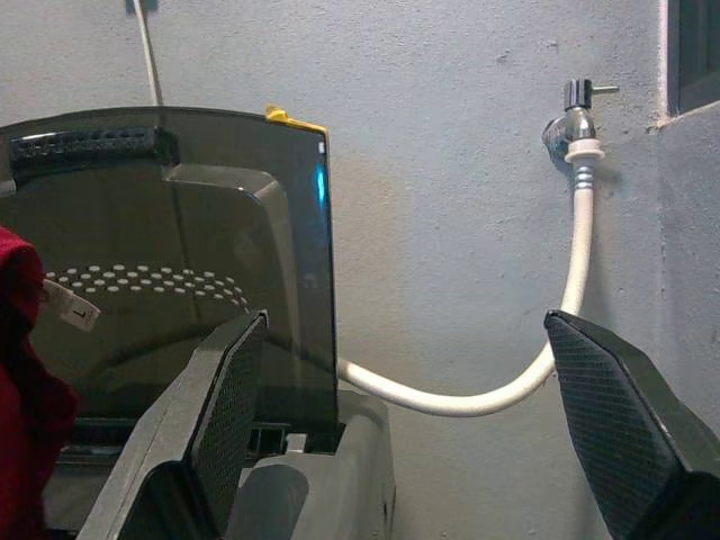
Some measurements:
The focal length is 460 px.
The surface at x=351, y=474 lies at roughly 332 millimetres from the camera.
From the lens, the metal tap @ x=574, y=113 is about 490 millimetres away.
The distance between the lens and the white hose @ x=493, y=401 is 402 millimetres.
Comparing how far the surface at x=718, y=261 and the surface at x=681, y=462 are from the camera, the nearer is the surface at x=681, y=462.
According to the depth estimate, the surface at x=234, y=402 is 86 millimetres from the camera.
